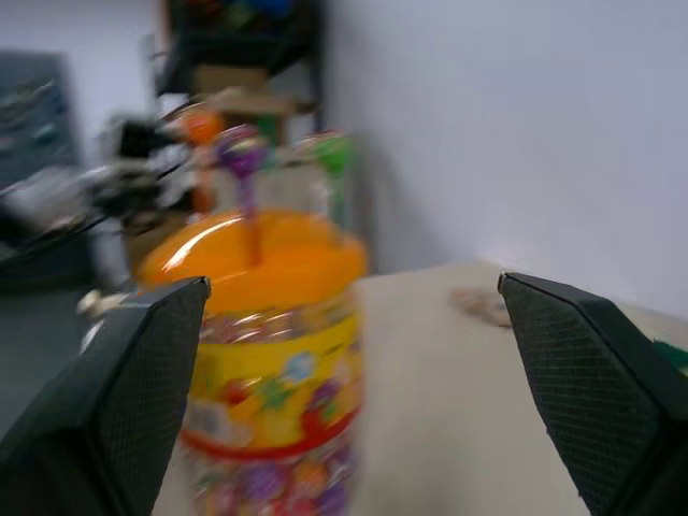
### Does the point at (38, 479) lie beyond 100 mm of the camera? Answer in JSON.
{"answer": false}

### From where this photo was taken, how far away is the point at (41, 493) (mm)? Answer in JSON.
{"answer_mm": 52}

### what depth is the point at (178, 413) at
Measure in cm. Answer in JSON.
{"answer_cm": 8.2}

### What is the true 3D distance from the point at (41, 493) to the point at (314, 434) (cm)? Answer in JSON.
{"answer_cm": 23.6}

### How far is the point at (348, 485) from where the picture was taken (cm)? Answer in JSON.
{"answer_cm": 31.5}

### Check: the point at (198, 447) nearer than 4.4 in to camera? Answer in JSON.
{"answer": false}

